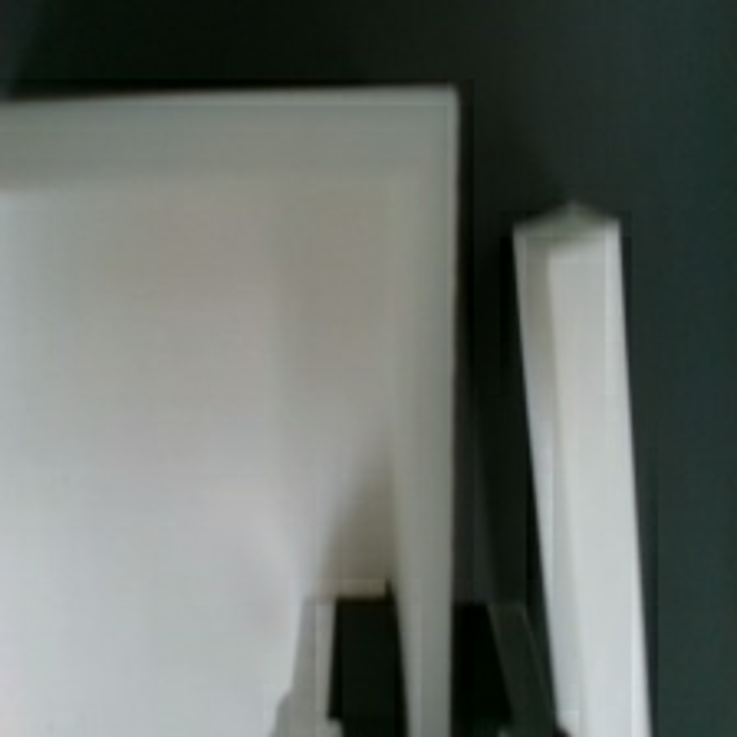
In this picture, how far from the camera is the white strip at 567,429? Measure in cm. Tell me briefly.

The range from the camera to the white strip at 567,429 is 15.5 centimetres.

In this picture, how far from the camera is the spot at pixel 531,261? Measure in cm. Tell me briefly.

The range from the camera to the spot at pixel 531,261 is 16.3 centimetres.

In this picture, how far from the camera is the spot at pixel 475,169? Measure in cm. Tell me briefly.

The range from the camera to the spot at pixel 475,169 is 17.1 centimetres.

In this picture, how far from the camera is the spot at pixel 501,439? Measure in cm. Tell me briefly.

The range from the camera to the spot at pixel 501,439 is 18.6 centimetres.

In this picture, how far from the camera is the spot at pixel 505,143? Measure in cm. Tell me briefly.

The range from the camera to the spot at pixel 505,143 is 17.0 centimetres.

